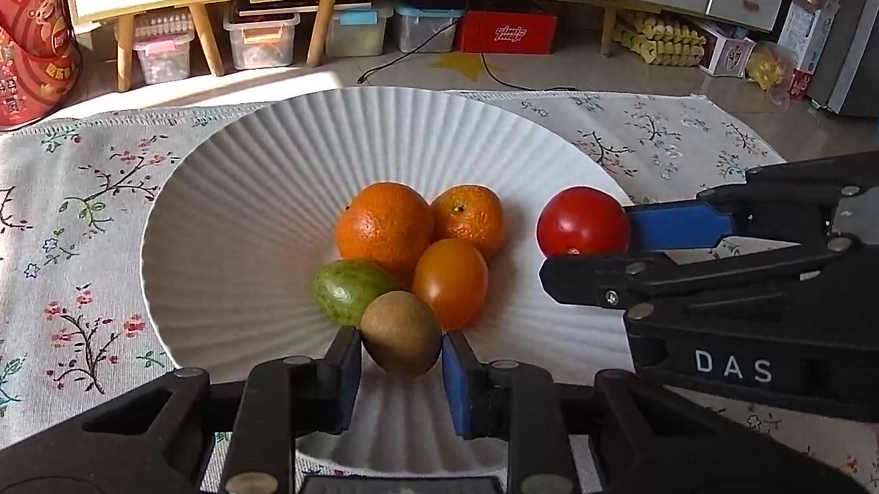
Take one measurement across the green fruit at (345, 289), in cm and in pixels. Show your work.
Actual span: about 2.6 cm
Opposite edges: (323, 311), (373, 263)
Apparent span = sqrt((373 - 323)^2 + (311 - 263)^2) = 69 px
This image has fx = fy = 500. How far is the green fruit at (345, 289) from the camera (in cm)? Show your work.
Distance from the camera = focal length * actual span / apparent span = 500 * 2.6 / 69 = 18.8 cm
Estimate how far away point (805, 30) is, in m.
1.33
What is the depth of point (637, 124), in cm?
38.3
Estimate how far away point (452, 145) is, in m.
0.26
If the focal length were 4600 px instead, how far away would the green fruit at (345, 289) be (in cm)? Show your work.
Distance from the camera = focal length * actual span / apparent span = 4600 * 2.6 / 69 = 173.3 cm
